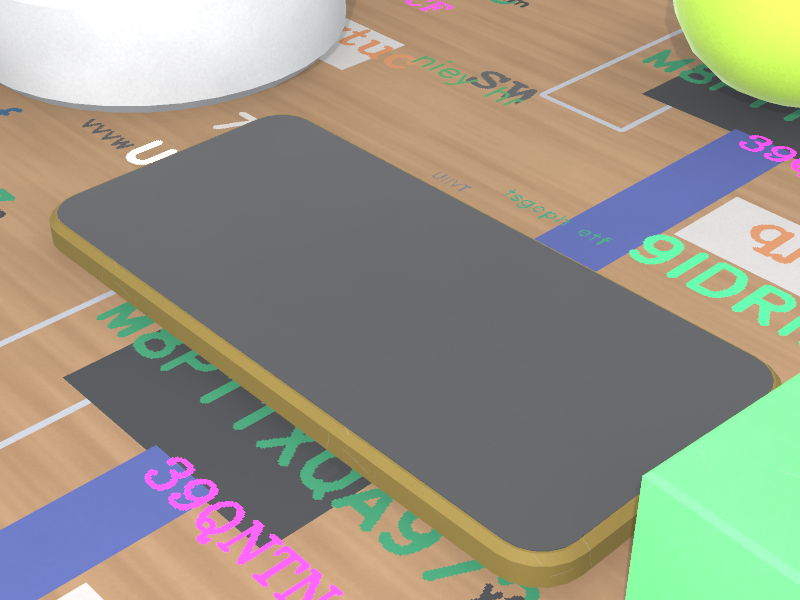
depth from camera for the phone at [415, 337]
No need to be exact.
27 centimetres.
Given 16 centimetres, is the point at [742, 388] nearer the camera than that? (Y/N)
N.
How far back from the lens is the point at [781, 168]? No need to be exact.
34 centimetres.
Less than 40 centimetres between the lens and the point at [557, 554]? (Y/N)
Y.
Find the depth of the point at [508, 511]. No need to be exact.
23 centimetres.
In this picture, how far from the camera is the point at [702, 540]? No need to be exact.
18 centimetres.
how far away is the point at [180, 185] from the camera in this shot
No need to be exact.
32 centimetres.
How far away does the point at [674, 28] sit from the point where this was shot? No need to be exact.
41 centimetres.
